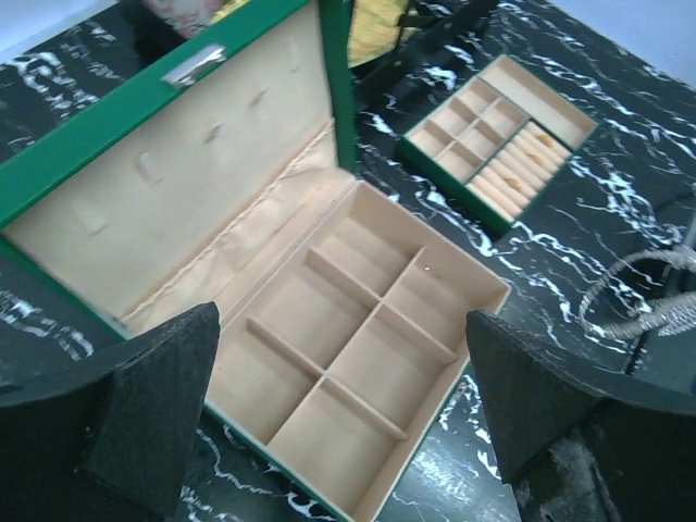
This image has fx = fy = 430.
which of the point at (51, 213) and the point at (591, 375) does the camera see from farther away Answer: point at (51, 213)
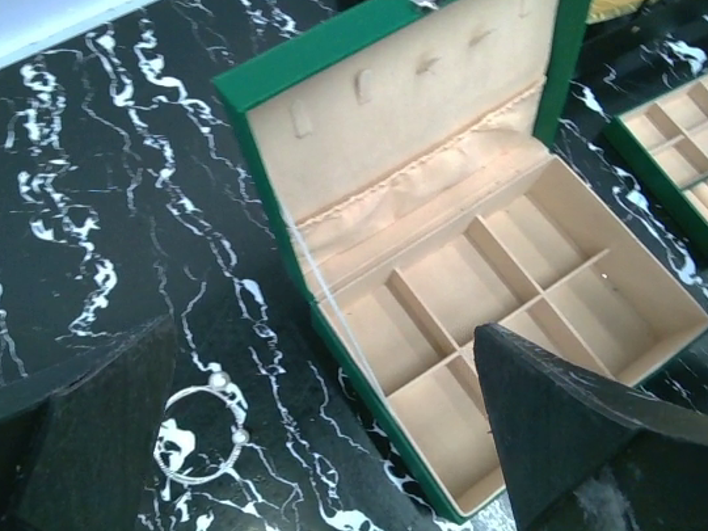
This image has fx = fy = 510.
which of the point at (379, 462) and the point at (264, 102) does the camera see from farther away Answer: point at (379, 462)
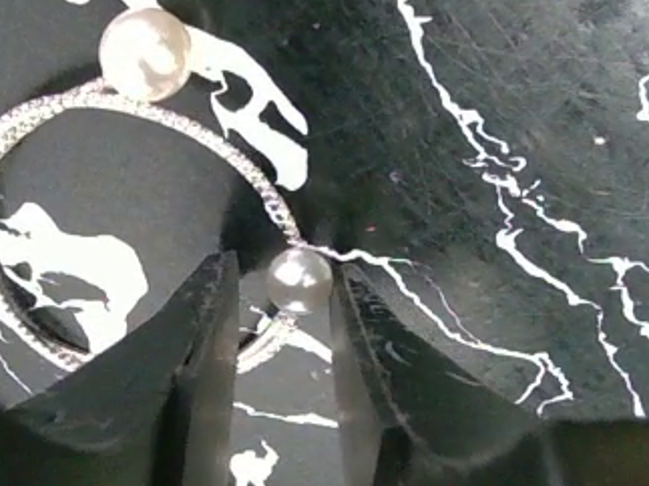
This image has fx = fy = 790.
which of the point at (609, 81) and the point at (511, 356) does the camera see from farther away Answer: point at (511, 356)
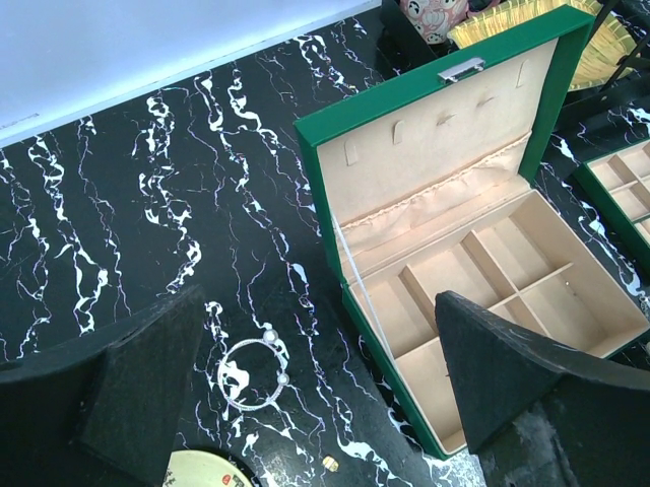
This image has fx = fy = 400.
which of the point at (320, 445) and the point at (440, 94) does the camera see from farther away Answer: point at (320, 445)
